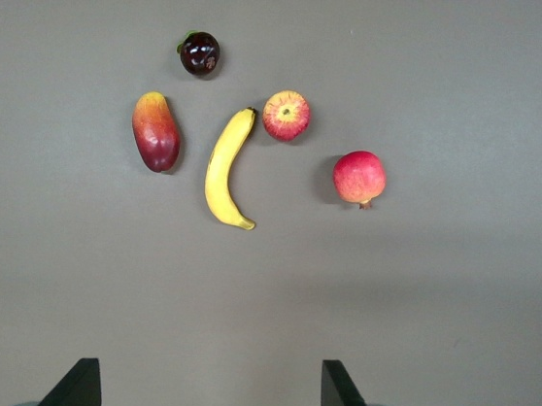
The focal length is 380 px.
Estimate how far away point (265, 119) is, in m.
0.554
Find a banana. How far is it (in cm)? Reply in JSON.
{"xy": [221, 204], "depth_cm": 59.9}
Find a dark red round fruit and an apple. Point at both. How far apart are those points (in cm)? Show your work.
Dark red round fruit: pixel (199, 49), depth ≈ 55.0 cm
Apple: pixel (286, 116), depth ≈ 54.4 cm
Offset across the image ≈ 16.1 cm
Depth offset = 55.0 - 54.4 = 0.6 cm
Distance = √(offset across the image² + depth offset²) = √(16.1² + 0.6²) = 16.1 cm
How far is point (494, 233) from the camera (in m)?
0.610
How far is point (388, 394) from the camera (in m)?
0.667
